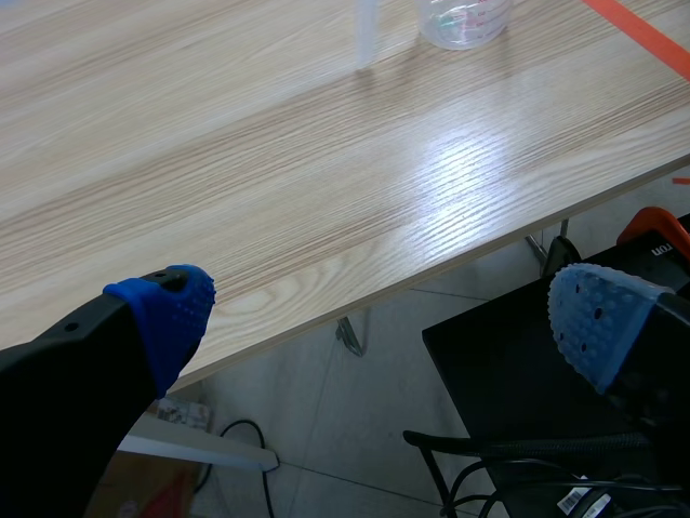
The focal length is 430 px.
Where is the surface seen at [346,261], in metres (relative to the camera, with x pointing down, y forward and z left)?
(0.001, 0.282, -0.001)

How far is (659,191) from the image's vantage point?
1.052 meters

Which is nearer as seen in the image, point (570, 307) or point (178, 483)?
point (570, 307)

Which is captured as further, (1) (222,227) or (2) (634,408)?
(1) (222,227)

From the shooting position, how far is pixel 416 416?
0.915 m

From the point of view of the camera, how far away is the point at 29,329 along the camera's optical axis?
0.998 ft

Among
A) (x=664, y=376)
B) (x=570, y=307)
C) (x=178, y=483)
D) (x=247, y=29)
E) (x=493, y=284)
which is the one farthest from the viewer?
(x=493, y=284)

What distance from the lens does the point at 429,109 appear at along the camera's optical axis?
333 millimetres

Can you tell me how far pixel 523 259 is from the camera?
3.461ft

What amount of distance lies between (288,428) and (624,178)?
869 mm

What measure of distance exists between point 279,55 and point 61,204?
0.234 meters

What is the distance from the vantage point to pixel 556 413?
0.422 metres

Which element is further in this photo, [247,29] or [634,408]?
[247,29]

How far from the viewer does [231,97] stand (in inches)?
15.16

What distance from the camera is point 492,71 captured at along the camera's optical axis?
34.0cm

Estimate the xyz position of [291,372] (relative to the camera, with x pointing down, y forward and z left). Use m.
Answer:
(0.273, 1.017, 0.128)

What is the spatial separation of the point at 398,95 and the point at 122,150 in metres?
0.246

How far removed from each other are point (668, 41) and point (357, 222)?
0.276m

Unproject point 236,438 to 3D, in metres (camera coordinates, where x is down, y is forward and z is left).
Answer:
(0.414, 0.969, 0.250)

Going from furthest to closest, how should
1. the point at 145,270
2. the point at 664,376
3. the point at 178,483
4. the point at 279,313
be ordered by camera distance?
the point at 178,483 → the point at 145,270 → the point at 279,313 → the point at 664,376

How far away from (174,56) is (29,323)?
288 mm

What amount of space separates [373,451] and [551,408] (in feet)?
1.836

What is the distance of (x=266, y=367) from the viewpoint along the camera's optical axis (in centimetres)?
103.5
